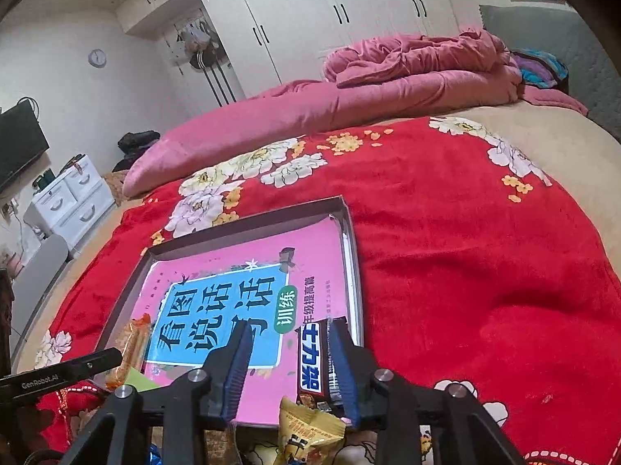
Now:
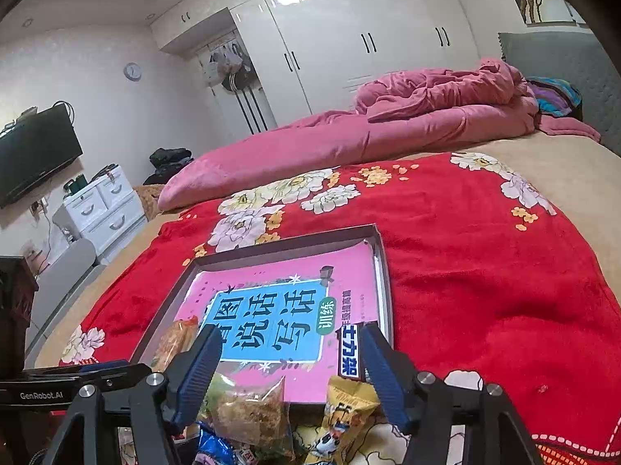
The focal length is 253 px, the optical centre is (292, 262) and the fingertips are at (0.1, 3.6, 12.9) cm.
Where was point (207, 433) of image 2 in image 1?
[157, 457]
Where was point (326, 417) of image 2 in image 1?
[278, 449]
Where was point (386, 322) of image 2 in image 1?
[355, 315]
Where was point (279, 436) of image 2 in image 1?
out of view
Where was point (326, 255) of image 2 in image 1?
[287, 235]
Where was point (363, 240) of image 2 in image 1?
[329, 215]
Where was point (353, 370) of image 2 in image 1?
[314, 383]
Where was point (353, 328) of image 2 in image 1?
[314, 327]
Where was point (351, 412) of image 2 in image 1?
[307, 448]
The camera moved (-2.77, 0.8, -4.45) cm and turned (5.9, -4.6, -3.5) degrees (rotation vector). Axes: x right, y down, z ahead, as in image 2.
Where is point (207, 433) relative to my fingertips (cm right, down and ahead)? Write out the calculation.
In image 1: (157, 457)
Lens distortion: too large to triangulate
Depth ≈ 15.4 cm
Right of the camera ≈ -6.5 cm
Down from the camera ≈ 13.2 cm
Offset = (right, down, depth) - fingertips = (-6.5, 13.2, 15.4) - (0.1, 3.6, 12.9) = (-6.6, 9.6, 2.5) cm
Would the fingertips close on that exact spot? no
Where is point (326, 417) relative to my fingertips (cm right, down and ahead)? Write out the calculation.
In image 1: (278, 449)
Lens distortion: too large to triangulate
Depth ≈ 14.5 cm
Right of the camera ≈ 2.3 cm
Down from the camera ≈ 10.4 cm
Offset = (right, down, depth) - fingertips = (2.3, 10.4, 14.5) - (0.1, 3.6, 12.9) = (2.2, 6.8, 1.6) cm
Would the fingertips close on that exact spot? no
